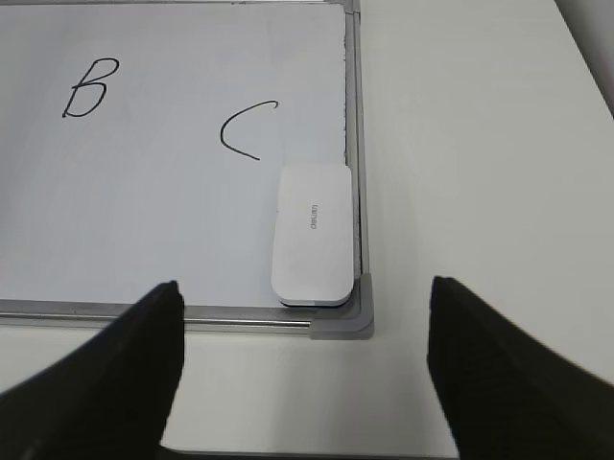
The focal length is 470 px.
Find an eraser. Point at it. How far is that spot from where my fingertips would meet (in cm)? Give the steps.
Where the fingertips would meet: at (304, 311), depth ≈ 12.1 cm
Eraser: at (312, 233), depth ≈ 36.5 cm
Ahead = object depth - fingertip depth = 36.5 - 12.1 = 24.4 cm
Right of the fingertips ≈ 0.4 cm
Down from the fingertips ≈ -0.9 cm
Distance = √(ahead² + right² + down²) = √(24.4² + 0.4² + (-0.9)²) = 24.4 cm
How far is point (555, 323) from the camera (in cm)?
34.5
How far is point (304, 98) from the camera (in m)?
0.487
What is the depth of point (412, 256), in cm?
38.2
